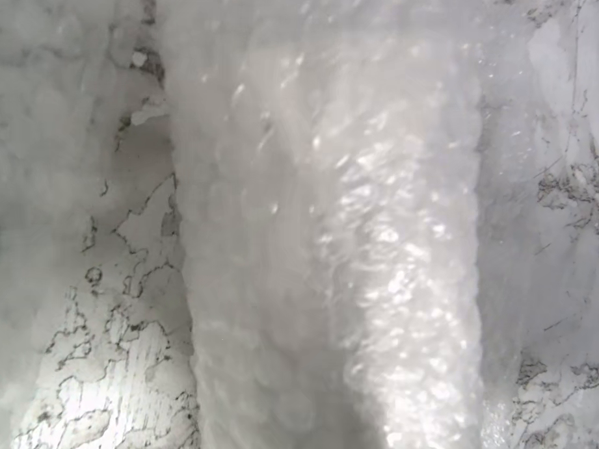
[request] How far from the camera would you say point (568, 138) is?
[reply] 0.329 metres
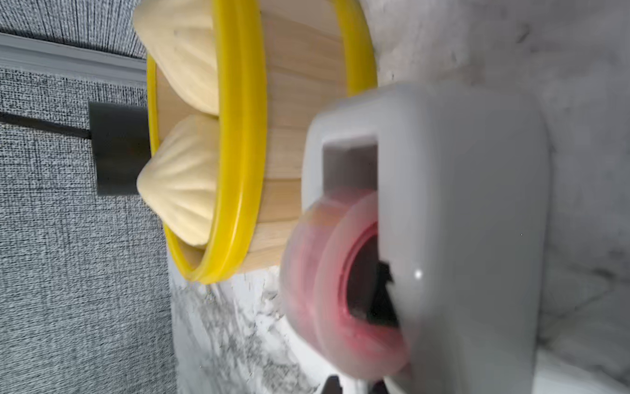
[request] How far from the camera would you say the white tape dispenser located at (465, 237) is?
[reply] 0.061 metres
